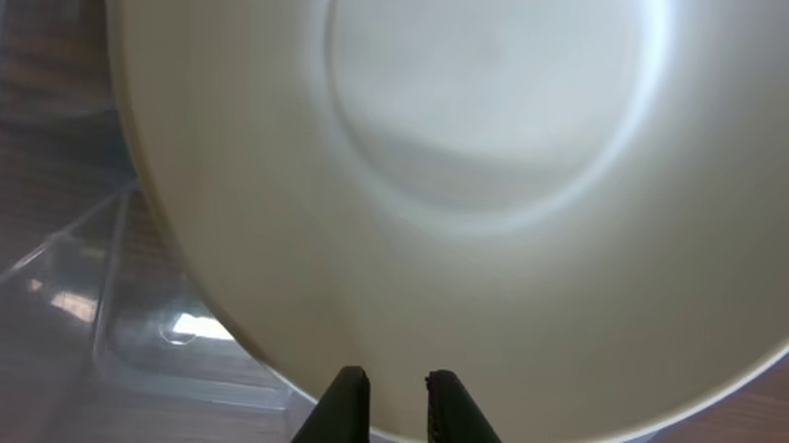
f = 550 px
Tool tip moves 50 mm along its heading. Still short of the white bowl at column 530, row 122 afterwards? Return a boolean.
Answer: True
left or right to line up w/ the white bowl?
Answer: right
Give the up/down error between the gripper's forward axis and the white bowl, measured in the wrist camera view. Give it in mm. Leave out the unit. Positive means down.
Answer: -18
